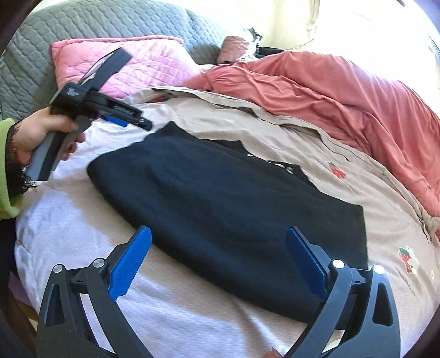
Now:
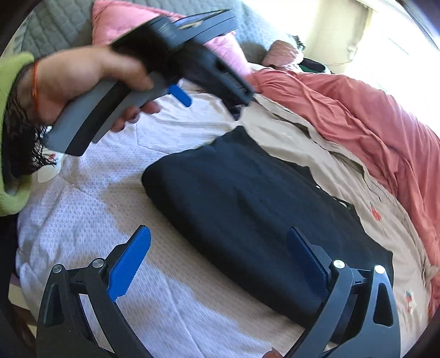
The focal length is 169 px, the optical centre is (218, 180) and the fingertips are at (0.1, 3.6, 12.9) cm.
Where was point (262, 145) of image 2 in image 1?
[195, 132]
